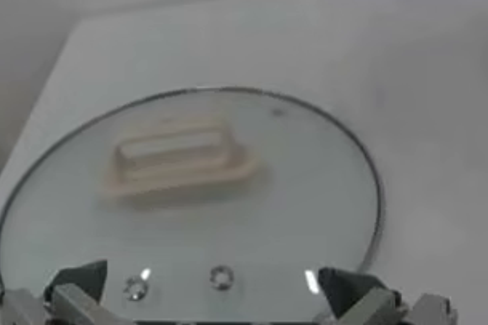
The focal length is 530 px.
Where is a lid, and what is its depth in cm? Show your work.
Location: (210, 189)
Edges: (7, 204), (381, 204)
Size in the image = 381 - 7 = 374 px
Actual size ≈ 28.1 cm
Distance = focal length * actual size / size in the image = 530 * 28.1 / 374 = 39.8 cm
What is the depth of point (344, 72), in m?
0.496
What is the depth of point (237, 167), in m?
0.362
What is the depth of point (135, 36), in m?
0.630
